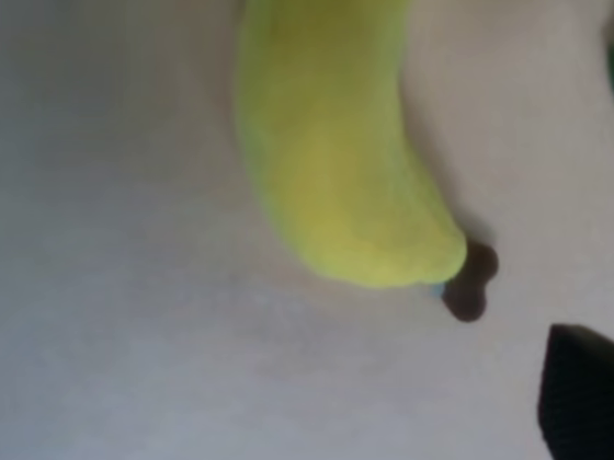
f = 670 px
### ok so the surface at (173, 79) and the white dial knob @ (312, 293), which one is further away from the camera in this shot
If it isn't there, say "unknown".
unknown

### How much distance lies between the surface at (163, 203) and the banana @ (332, 144), point to point (millimeters)? If it isn't there, say "unknown".
75 mm

